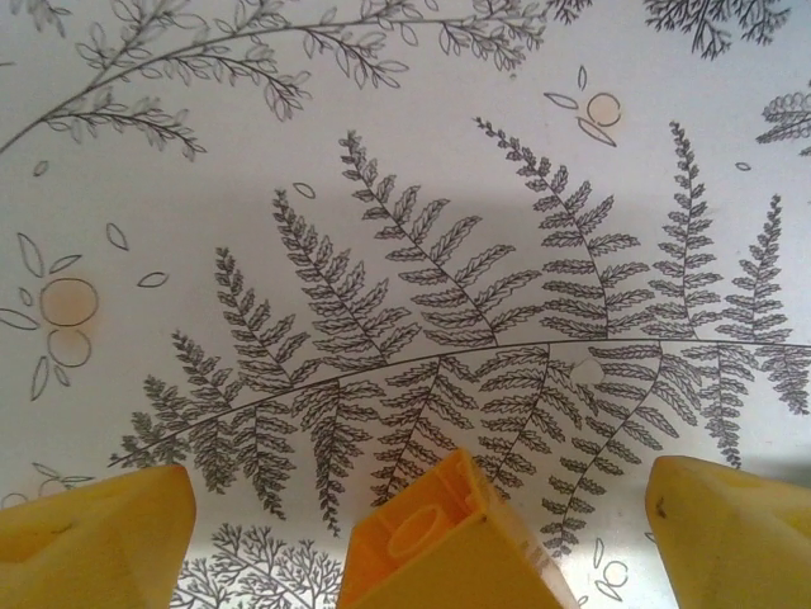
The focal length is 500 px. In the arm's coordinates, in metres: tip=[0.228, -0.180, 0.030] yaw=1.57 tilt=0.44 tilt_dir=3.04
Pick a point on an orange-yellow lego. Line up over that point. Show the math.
Orange-yellow lego: pixel (446, 546)
Going straight down, the gripper lands at: (415, 457)
Error right in the image: about 0.003 m
Error up in the image: about -0.006 m
Image right, in the arm's axes = (cos(yaw), sin(yaw)) = (cos(1.57), sin(1.57)) = (0.001, 1.000)
Image up, in the arm's axes = (-sin(yaw), cos(yaw)) = (-1.000, 0.001)
Move = error right * image right + error up * image up = 0.003 * (0.001, 1.000) + (-0.006) * (-1.000, 0.001) = (0.006, 0.003) m
Goal = tip + move = (0.228, -0.180) + (0.006, 0.003) = (0.234, -0.177) m
Distance to move = sqrt(0.006^2 + 0.003^2) = 0.007 m
Already lined up (within 0.02 m)? 0.007 < 0.02, so yes
